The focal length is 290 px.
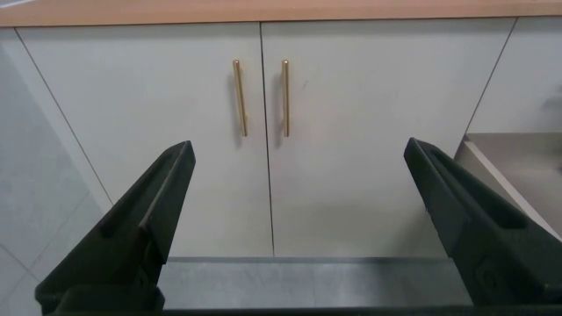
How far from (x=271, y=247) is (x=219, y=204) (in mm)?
235

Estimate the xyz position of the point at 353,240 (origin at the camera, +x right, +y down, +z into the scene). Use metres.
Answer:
(0.214, 0.232, 0.828)

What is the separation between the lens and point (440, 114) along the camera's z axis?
550mm

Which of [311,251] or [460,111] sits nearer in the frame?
[460,111]

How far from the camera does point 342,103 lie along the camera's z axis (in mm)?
532

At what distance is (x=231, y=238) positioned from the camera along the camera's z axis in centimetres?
81.0

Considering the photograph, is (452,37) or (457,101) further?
(457,101)

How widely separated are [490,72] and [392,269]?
27.76 inches

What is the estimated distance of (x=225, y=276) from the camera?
0.949 metres

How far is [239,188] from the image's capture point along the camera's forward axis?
2.222 feet

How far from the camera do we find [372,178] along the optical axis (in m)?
0.663

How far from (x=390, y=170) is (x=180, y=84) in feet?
1.570

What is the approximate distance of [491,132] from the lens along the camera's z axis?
1.903 ft

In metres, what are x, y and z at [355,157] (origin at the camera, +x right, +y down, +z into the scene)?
(0.164, -0.009, 0.620)

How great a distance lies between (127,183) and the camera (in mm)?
661

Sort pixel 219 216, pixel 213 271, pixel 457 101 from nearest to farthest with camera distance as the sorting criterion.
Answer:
pixel 457 101 < pixel 219 216 < pixel 213 271

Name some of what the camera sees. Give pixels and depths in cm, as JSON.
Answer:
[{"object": "cabinet doors", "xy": [352, 132], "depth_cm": 57.6}]

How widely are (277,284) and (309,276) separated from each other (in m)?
0.113
